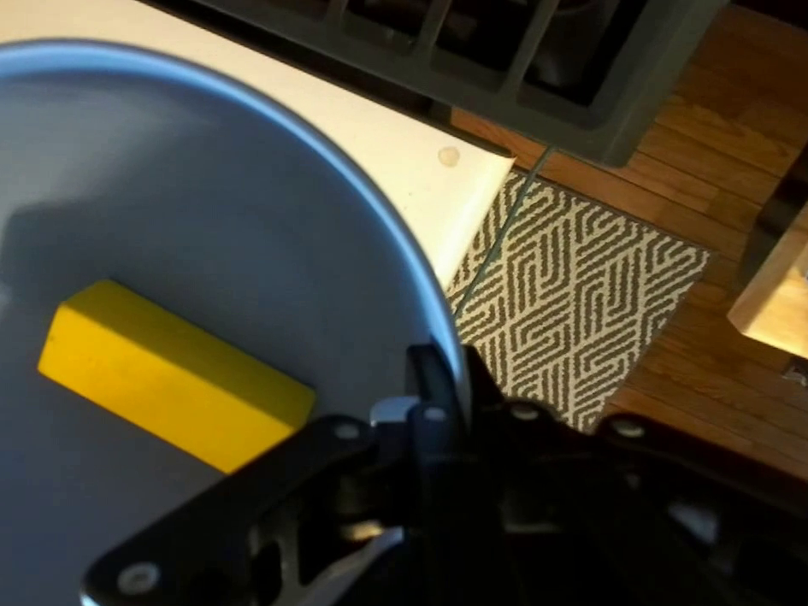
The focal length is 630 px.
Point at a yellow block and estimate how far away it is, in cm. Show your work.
Position in the image: (168, 377)
Opposite edges: (147, 429), (200, 330)
Size in the image = sqrt((200 - 147)**2 + (429 - 330)**2) = 112 px
Real size ~ 3.8 cm
Depth = focal length * real size / size in the image = 630 * 3.8 / 112 = 21.4 cm
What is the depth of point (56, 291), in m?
0.219
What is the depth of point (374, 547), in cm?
12.3
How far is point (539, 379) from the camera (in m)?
1.416
